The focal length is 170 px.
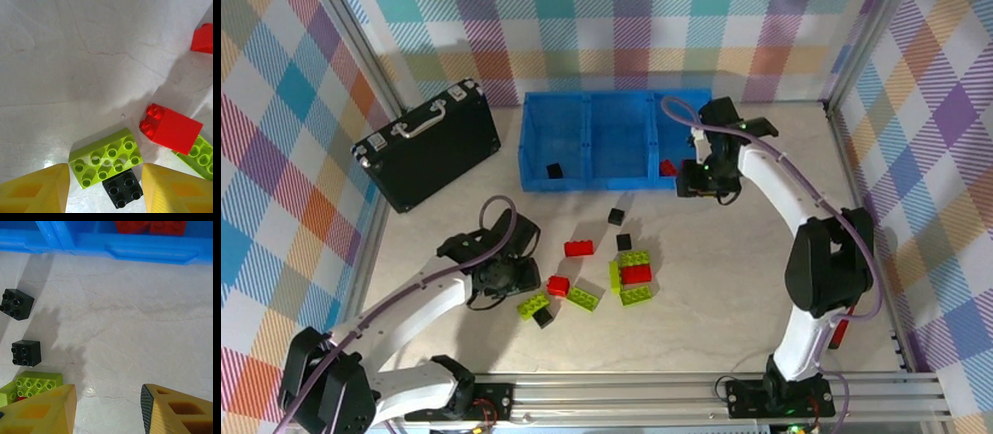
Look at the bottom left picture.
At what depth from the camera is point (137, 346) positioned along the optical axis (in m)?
0.215

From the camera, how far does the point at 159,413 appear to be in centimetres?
6.5

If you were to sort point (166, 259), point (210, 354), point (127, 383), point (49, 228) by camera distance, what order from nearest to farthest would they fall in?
point (49, 228), point (166, 259), point (210, 354), point (127, 383)

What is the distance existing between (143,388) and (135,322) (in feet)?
0.421

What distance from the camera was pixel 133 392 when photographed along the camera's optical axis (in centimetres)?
22.8

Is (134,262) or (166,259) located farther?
(134,262)

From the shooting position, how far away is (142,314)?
0.676ft

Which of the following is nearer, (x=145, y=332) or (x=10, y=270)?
(x=145, y=332)

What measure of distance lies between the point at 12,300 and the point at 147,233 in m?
0.180

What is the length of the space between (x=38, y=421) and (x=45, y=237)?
142 millimetres

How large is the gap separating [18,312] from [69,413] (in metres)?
0.185

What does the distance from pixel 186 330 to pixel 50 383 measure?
0.182 metres

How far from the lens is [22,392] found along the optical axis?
242 millimetres

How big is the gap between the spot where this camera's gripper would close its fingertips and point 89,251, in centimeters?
12.0

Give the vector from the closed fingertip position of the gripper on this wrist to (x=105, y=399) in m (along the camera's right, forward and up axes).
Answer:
(-0.002, 0.147, -0.064)

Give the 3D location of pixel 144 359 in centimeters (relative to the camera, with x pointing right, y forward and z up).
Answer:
(4.8, 21.6, -4.0)

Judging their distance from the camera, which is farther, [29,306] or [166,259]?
[29,306]

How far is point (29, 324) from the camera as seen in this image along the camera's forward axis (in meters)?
0.245

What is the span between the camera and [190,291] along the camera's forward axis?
0.190 meters

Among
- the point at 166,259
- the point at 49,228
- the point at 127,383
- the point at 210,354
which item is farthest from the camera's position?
the point at 127,383

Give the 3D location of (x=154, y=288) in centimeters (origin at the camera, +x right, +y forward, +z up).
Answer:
(5.5, 19.7, 4.4)

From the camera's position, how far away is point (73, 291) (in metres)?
0.220

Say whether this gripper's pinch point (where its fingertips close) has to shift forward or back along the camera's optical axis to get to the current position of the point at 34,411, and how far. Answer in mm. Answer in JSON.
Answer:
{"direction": "back", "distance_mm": 22}

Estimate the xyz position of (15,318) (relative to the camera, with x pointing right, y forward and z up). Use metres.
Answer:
(-0.119, 0.226, 0.011)

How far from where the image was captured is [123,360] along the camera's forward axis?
0.223 meters

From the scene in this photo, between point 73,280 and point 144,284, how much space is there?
0.288ft

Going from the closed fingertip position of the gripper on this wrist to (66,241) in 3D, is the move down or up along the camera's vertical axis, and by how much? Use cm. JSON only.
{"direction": "up", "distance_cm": 10.8}
